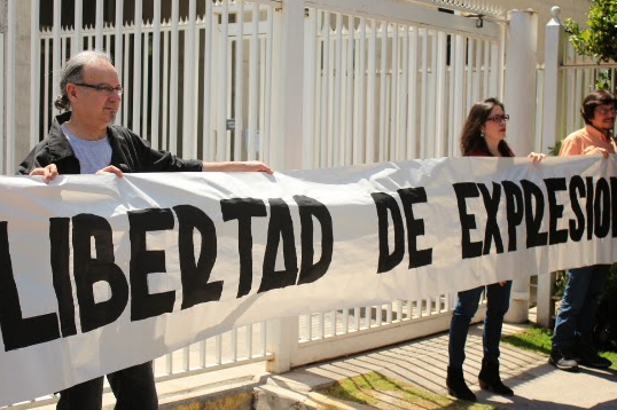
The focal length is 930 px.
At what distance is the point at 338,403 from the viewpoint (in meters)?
5.33

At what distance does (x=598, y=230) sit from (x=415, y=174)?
1.94 meters

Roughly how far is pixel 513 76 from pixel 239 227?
170 inches

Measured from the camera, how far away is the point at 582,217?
254 inches

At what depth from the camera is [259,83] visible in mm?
6122

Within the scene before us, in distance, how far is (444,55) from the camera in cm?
731

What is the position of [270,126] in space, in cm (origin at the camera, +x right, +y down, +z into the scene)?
(-25, -51, 600)

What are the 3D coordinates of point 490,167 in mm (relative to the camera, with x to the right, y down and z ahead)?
(1138, -233, 5806)

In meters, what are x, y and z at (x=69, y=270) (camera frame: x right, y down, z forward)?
(-0.92, 0.25, 3.58)

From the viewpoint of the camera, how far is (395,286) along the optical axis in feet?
16.9

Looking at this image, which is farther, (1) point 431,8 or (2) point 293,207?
(1) point 431,8

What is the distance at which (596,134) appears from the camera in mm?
6714

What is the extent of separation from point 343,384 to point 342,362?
1.94ft

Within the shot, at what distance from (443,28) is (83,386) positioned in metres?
4.66

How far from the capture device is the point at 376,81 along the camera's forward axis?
757 centimetres

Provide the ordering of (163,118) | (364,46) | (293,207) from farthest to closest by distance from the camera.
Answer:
(364,46), (163,118), (293,207)

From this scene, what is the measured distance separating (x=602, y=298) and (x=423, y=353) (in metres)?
1.65

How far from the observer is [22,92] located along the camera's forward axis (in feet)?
33.9

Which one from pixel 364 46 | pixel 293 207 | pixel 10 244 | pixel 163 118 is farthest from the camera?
pixel 364 46

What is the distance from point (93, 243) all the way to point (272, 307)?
1.13m

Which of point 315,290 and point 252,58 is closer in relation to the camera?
point 315,290

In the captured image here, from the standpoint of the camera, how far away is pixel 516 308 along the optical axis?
26.1 feet
